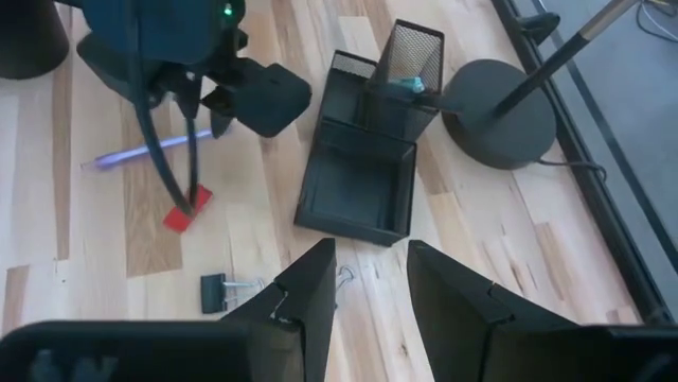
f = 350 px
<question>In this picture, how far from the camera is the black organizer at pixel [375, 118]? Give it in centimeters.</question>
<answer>34.2 centimeters</answer>
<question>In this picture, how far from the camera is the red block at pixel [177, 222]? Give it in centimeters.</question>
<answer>32.0 centimeters</answer>
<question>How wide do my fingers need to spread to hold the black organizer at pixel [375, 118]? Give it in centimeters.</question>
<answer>10.1 centimeters</answer>
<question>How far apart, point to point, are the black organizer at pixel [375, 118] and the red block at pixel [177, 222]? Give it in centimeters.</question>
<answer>21.4 centimeters</answer>
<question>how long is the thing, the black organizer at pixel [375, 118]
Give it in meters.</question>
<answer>0.224 meters</answer>
